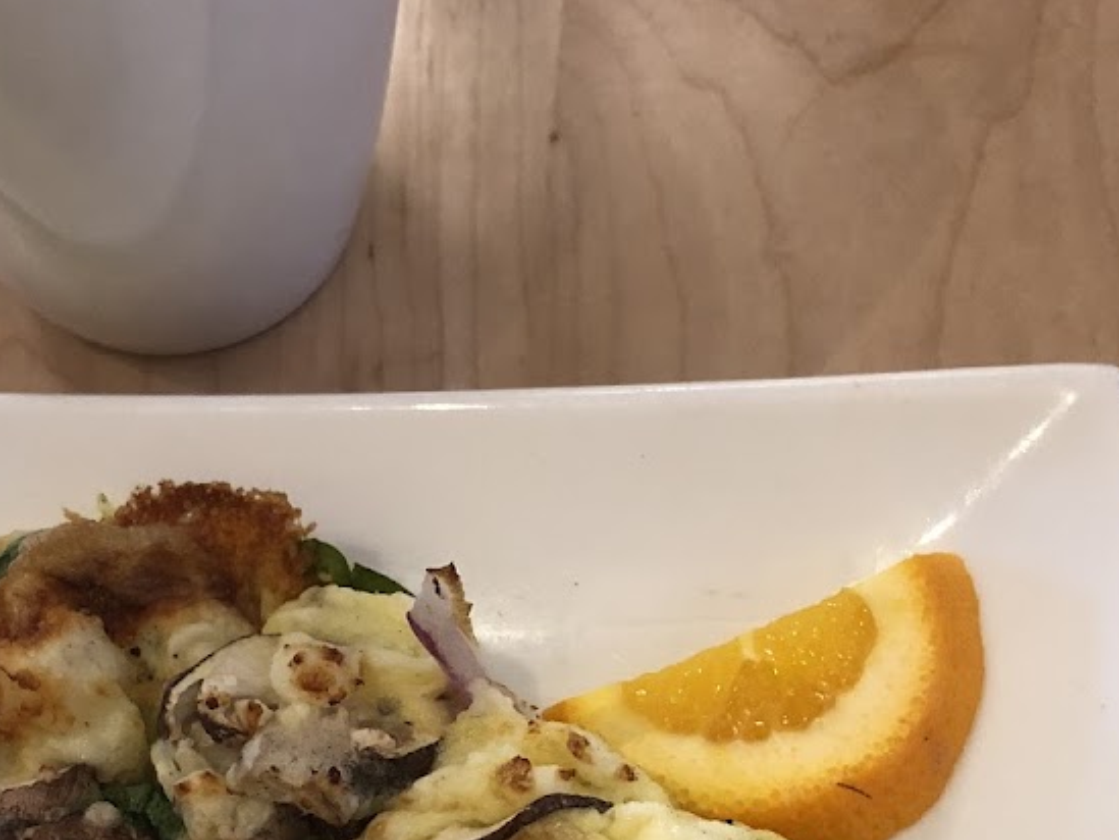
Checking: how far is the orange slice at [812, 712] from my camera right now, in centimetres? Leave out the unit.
32.7

